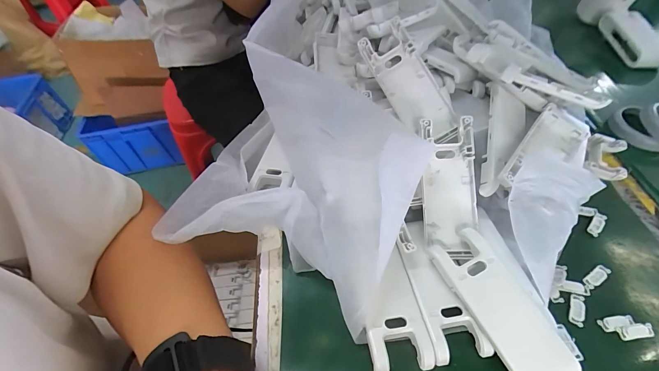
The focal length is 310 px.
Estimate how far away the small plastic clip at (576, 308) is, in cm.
21.5
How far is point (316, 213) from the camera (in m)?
0.206
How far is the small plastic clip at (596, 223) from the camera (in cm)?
25.5
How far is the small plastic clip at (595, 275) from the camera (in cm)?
22.9
